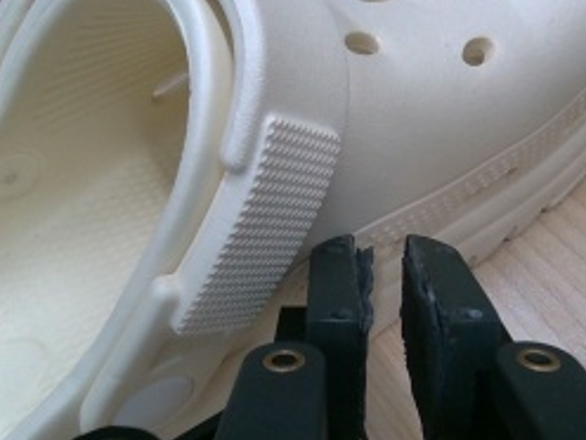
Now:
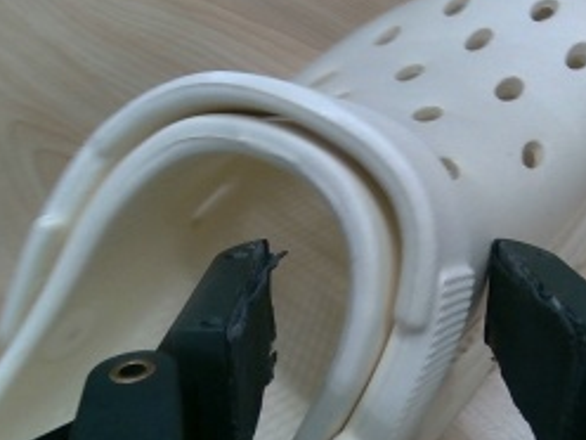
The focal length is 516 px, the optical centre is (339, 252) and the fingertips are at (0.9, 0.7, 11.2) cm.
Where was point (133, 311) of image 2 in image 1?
[80, 170]
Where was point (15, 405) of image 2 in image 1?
out of view
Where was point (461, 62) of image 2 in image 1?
out of view
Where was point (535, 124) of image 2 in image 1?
[491, 20]
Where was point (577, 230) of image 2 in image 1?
[544, 160]
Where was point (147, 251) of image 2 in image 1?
[93, 111]
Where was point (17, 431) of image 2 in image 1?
out of view
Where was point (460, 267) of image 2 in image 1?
[314, 125]
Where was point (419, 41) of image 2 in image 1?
out of view
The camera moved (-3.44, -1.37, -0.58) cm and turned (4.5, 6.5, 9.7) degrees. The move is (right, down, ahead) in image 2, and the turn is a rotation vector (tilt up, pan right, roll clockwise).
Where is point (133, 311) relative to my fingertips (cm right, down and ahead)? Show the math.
In image 1: (80, 170)
Lens distortion: small
With the camera's turn undone = (80, 170) rotated by (-4.5, -6.5, -9.7) degrees = (-3, 259)
Disparity in x = -3 - 133 = -136 px
Pixels from centre = -3 - 339 = -342 px
Depth = (focal length × move right - pixels from centre × move ahead) / disparity = (516 × (-3.44) - (-342) × (-0.58)) / (-136) = (-1775.04 - 198.36) / (-136) = -1973.4 / (-136) = 14.5 cm
Right of the camera = (x - centre x) × depth / focal length = (133 - 339) × 14.5 / 516 = -5.8 cm
Down from the camera = (y - centre y) × depth / focal length = (311 - 252) × 14.5 / 516 = 1.7 cm
From the fingertips = (right, down, depth) - fingertips = (-5.8, 1.7, 14.5) - (0.9, 0.7, 11.2) = (-6.7, 1.0, 3.3) cm
Would closing now pinch that exact spot? no
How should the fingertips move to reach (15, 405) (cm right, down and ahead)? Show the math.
In image 1: out of view, so can't triangulate
Estimated depth ≈ 11.8 cm
Right of the camera = (x - centre x) × depth / focal length = (15 - 339) × 11.8 / 516 = -7.4 cm
Down from the camera = (y - centre y) × depth / focal length = (405 - 252) × 11.8 / 516 = 3.5 cm
From the fingertips = (right, down, depth) - fingertips = (-7.4, 3.5, 11.8) - (0.9, 0.7, 11.2) = (-8.3, 2.8, 0.6) cm
Would closing now pinch that exact spot? no
